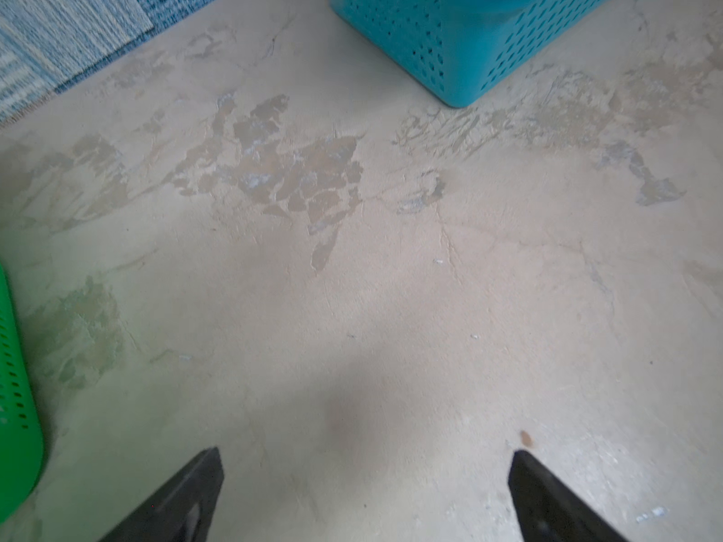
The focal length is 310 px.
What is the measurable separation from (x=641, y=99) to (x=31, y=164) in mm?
555

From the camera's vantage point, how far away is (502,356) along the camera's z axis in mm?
194

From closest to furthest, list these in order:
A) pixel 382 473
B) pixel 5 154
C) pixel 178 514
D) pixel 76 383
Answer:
pixel 178 514 < pixel 382 473 < pixel 76 383 < pixel 5 154

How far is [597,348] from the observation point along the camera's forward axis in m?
0.189

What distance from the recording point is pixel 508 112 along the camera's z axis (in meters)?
0.252

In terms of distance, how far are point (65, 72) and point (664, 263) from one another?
1.946 feet

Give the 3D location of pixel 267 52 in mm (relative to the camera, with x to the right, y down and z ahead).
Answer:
(-96, -211, 310)

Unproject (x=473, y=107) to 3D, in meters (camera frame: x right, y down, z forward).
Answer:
(0.097, -0.132, 0.257)

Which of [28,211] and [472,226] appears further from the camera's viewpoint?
[28,211]

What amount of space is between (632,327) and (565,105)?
172 millimetres

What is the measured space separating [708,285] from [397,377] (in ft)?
0.678

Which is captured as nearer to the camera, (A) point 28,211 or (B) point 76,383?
(B) point 76,383

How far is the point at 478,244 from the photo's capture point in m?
0.219

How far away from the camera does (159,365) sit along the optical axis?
21.8 cm

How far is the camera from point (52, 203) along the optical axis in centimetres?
27.9

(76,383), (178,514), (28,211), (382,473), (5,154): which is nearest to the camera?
(178,514)

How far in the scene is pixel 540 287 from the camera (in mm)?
204

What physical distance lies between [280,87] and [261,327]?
0.215 m

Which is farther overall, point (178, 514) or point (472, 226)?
point (472, 226)

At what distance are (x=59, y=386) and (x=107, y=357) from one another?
3.6 cm

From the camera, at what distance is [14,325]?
231 millimetres

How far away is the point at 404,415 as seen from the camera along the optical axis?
19.0cm

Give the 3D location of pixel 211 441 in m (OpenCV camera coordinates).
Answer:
(-0.095, 0.101, 0.198)
